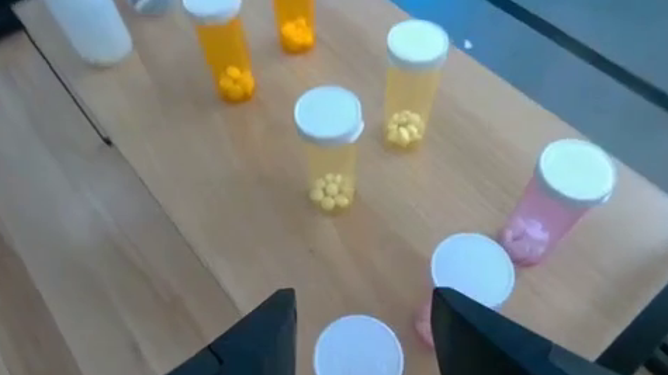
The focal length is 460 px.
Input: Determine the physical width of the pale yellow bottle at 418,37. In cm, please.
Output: 2.3 cm
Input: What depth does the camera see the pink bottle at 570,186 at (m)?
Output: 0.157 m
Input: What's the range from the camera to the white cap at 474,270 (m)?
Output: 0.145 m
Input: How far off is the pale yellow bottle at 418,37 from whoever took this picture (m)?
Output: 0.195 m
